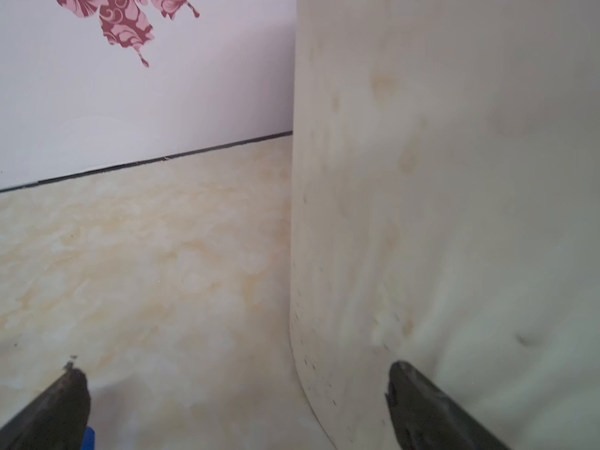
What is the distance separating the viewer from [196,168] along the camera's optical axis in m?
0.395

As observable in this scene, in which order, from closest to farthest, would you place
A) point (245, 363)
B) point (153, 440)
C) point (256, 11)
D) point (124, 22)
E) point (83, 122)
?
point (153, 440)
point (245, 363)
point (124, 22)
point (83, 122)
point (256, 11)

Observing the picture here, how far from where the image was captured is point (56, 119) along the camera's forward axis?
35.1cm

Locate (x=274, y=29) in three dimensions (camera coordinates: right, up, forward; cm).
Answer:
(-3.9, 26.7, 43.5)

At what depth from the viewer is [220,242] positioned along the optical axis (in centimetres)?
30.9

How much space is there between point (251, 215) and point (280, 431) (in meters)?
0.196

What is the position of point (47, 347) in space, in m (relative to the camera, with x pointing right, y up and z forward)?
(-0.195, -0.090, 0.210)

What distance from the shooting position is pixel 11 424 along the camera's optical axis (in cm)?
6.1

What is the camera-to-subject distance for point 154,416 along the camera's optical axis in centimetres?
19.5

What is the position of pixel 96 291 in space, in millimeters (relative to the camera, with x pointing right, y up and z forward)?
(-182, -56, 250)

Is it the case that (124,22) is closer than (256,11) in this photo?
Yes

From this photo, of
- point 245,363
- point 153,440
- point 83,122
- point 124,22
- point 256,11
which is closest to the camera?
point 153,440

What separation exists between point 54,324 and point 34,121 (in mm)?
278

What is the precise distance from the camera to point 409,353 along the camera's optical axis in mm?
110

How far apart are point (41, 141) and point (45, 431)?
43.6cm

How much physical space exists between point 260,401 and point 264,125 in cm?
39.9

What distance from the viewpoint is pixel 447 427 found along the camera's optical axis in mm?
80

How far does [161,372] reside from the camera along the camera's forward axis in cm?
21.5

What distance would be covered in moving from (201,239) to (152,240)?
0.051 metres

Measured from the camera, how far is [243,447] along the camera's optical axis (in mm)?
195

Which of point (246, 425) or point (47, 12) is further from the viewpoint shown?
point (47, 12)

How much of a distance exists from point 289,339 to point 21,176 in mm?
418

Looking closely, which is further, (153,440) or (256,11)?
(256,11)
